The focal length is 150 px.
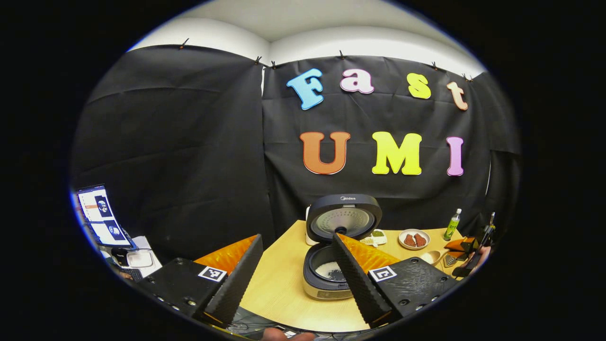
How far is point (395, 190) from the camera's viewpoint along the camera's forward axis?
0.801 m

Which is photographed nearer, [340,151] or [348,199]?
[348,199]

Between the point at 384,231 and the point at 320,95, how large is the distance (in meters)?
1.028

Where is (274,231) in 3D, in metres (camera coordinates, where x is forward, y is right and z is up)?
(1.097, -0.214, -0.540)

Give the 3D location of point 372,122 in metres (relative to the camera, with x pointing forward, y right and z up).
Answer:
(0.811, 0.436, 0.341)

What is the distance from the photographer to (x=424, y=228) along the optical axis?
721 millimetres

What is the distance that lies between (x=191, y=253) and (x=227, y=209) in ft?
1.315

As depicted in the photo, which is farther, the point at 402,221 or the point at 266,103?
the point at 266,103

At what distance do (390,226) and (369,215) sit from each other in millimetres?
660

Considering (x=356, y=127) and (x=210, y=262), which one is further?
(x=356, y=127)

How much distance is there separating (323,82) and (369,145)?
1.885 feet

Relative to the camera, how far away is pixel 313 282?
11.51 inches

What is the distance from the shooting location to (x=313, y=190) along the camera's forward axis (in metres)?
0.966

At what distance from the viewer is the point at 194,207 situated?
2.022ft

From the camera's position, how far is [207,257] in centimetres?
7.9

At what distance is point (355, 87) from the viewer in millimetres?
786

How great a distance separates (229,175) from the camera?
801 millimetres

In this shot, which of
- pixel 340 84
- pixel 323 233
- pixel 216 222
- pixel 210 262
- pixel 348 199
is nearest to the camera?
pixel 210 262

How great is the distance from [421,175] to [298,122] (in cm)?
90.3

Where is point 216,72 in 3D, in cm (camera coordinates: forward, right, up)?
(58.2, -49.2, 64.9)

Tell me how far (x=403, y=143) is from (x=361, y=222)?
0.671m

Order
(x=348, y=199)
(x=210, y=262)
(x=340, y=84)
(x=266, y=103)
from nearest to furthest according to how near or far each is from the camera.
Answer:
(x=210, y=262)
(x=348, y=199)
(x=340, y=84)
(x=266, y=103)

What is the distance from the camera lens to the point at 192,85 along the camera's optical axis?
49.2 cm
